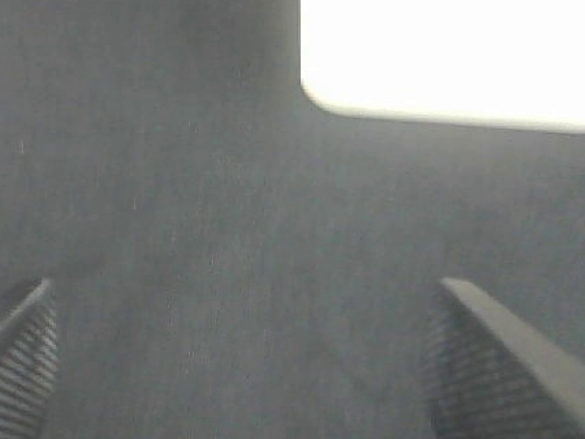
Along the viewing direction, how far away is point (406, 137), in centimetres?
45.6 cm
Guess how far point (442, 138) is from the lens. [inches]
18.1 in
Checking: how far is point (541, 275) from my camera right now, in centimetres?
41.2 cm
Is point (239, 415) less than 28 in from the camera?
Yes
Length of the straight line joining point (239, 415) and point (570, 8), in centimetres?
26.6 cm
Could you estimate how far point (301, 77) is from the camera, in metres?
0.475 m
